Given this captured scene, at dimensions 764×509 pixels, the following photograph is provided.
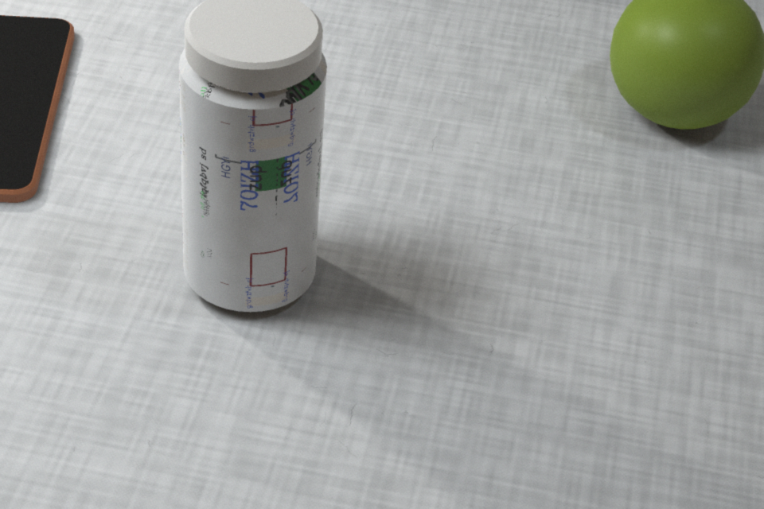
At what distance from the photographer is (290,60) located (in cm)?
62.8

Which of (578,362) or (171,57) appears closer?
(578,362)

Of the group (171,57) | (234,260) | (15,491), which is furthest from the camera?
(171,57)

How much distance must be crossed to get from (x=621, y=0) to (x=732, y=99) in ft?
0.50

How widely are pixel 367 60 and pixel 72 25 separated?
0.17m

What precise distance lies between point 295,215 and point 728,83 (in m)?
0.26

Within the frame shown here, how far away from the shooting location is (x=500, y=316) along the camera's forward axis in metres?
0.73

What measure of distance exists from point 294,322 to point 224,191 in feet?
0.27

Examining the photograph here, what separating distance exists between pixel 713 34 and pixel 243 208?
275 millimetres

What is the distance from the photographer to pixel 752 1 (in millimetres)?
946

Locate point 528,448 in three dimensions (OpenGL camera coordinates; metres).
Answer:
(0.063, -0.083, -0.671)

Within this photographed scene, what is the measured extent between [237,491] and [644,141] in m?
0.32

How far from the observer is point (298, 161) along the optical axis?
662mm

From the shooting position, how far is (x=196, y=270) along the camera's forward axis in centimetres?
70.8

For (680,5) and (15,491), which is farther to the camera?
(680,5)

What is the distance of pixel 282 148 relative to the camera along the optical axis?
0.65 metres

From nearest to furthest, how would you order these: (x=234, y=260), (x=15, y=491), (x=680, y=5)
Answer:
(x=15, y=491)
(x=234, y=260)
(x=680, y=5)

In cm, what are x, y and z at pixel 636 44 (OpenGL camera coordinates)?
(13.1, 10.8, -80.7)

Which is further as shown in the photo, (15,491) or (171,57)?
(171,57)

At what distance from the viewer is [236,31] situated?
639 millimetres

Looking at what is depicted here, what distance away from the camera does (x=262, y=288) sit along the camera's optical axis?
0.70 m

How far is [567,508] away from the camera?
2.125 feet

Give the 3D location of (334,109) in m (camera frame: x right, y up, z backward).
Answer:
(-0.025, 0.078, -0.838)
